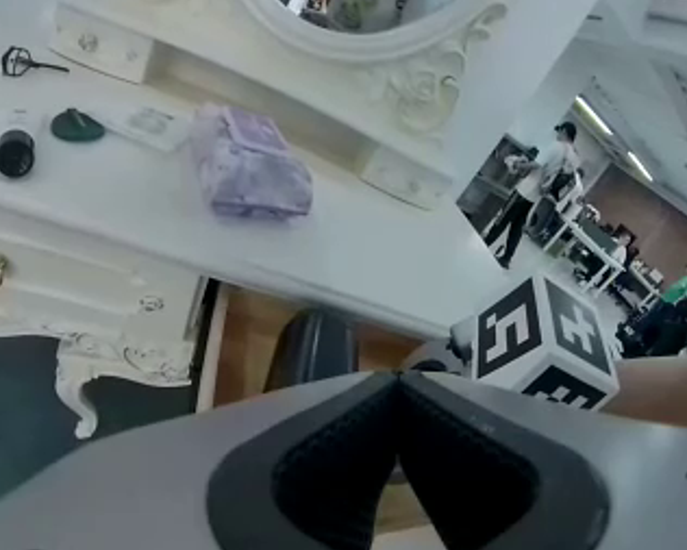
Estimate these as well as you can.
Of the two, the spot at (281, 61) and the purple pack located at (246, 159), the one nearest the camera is the purple pack located at (246, 159).
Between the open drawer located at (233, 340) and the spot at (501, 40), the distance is 28.0 in.
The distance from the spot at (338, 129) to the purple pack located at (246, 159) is 13.4 in.
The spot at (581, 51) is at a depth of 102.1 in.
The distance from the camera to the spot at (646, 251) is 137.8 in.
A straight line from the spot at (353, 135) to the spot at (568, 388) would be 21.5 in long.
